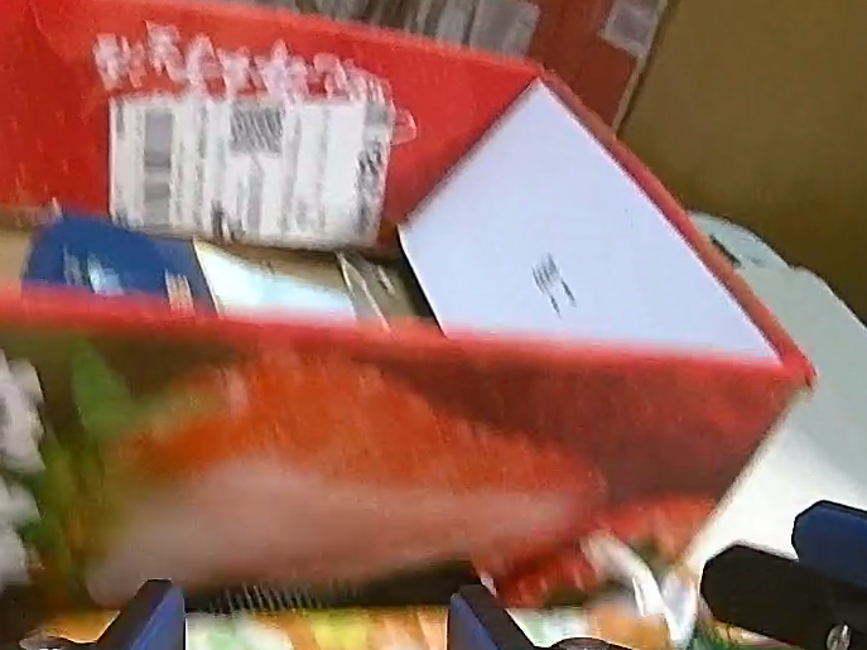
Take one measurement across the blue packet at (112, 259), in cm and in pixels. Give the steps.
True size ~ 7.0 cm
Endpoints: (30, 248), (201, 271)
Size in the image = sqrt((201 - 30)**2 + (271 - 248)**2) = 173 px
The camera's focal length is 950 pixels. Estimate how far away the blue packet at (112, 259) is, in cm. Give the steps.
Depth = focal length * true size / size in the image = 950 * 7.0 / 173 = 38.4 cm
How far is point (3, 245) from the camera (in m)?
0.417
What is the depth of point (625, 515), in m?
0.297
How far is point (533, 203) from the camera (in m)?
0.411
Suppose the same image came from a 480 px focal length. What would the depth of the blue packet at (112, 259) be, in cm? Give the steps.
Depth = focal length * true size / size in the image = 480 * 7.0 / 173 = 19.4 cm
